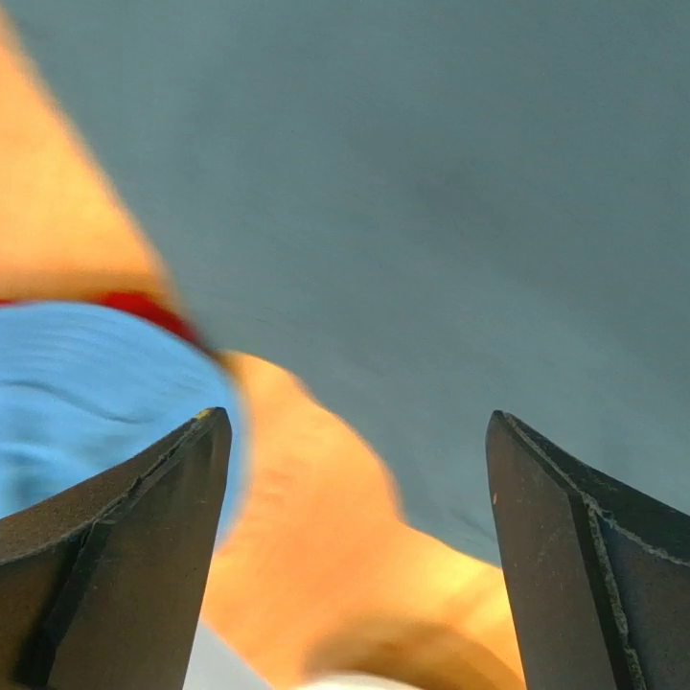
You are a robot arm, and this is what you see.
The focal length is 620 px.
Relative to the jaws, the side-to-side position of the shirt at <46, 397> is 16.1 centimeters to the left.
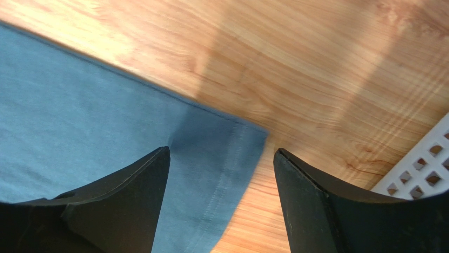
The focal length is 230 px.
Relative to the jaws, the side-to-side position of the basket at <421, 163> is 11.2 centimeters to the right.
